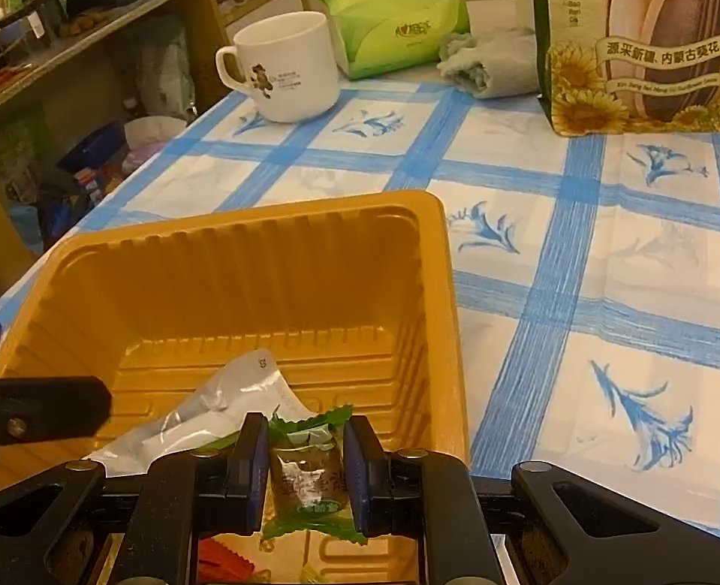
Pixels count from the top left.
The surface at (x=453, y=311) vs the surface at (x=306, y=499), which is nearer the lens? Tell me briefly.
The surface at (x=306, y=499) is nearer the lens.
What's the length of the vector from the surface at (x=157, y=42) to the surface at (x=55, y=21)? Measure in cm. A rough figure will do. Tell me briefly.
It comes to 27 centimeters.
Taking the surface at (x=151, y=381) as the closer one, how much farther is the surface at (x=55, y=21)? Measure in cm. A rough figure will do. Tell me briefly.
Looks like 52 centimeters.
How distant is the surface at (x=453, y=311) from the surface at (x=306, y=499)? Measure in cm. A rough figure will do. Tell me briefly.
Approximately 10 centimeters.
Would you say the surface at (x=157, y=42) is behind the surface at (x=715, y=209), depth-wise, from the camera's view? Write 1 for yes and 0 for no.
1
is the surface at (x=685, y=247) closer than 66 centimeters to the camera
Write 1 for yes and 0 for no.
1
